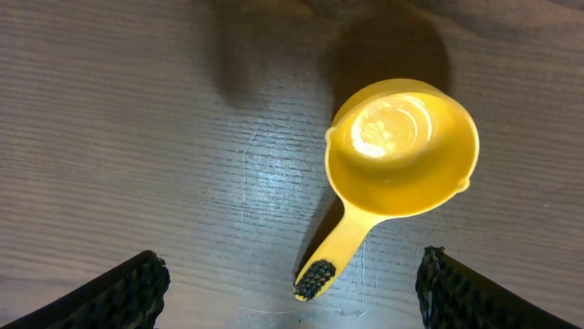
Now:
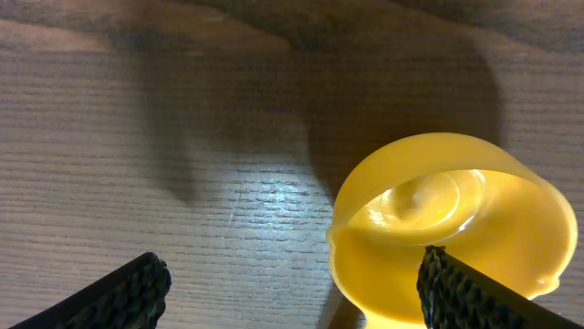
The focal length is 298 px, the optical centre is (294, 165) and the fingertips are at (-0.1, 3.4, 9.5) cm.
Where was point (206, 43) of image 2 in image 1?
[255, 3]
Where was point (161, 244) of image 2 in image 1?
[195, 154]
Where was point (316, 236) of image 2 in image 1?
[313, 158]
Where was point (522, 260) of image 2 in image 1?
[451, 171]
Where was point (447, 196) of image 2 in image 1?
[407, 130]
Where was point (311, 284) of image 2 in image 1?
[305, 198]
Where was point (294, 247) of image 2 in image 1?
[296, 165]
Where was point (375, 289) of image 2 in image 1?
[353, 190]
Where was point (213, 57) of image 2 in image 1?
[258, 14]
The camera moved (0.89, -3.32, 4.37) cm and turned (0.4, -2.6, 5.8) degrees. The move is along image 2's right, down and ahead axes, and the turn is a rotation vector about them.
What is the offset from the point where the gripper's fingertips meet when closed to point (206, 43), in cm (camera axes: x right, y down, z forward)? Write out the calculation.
In image 1: (255, 3)
Lens distortion: small
Without the rotation = (255, 3) rotated by (-0.4, 2.6, -5.8) degrees = (253, 11)
Shift in x = 253 - 206 = 47 px
Pixels from centre = 253 - 294 = -41 px
Depth = (focal length * move right - pixels from centre * move ahead) / shift = (298 * 0.89 - (-41) * 4.37) / 47 = (265.22 - (-179.17)) / 47 = 444.39 / 47 = 9.5 cm
Right of the camera = (x - centre x) * depth / focal length = (206 - 294) * 9.5 / 298 = -2.8 cm
Down from the camera = (y - centre y) * depth / focal length = (43 - 165) * 9.5 / 298 = -3.9 cm
Offset = (right, down, depth) - fingertips = (-2.8, -3.9, 9.5) - (-0.1, 3.4, 9.5) = (-2.7, -7.3, 0.0) cm
Between the fingers? no
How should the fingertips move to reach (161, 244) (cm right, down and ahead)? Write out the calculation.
In image 1: (195, 154)
Lens distortion: small
Without the rotation = (195, 154) rotated by (-0.4, 2.6, -5.8) degrees = (209, 165)
Shift in y = 165 - 244 = -79 px
Pixels from centre = 165 - 165 = 0 px
Depth = (focal length * move down - pixels from centre * move ahead) / shift = (298 * (-3.32) - 0 * 4.37) / (-79) = (-989.36 - 0) / (-79) = -989.36 / (-79) = 12.5 cm
Right of the camera = (x - centre x) * depth / focal length = (161 - 294) * 12.5 / 298 = -5.6 cm
Down from the camera = (y - centre y) * depth / focal length = (244 - 165) * 12.5 / 298 = 3.3 cm
Offset = (right, down, depth) - fingertips = (-5.6, 3.3, 12.5) - (-0.1, 3.4, 9.5) = (-5.5, -0.1, 3.0) cm
Between the fingers? no
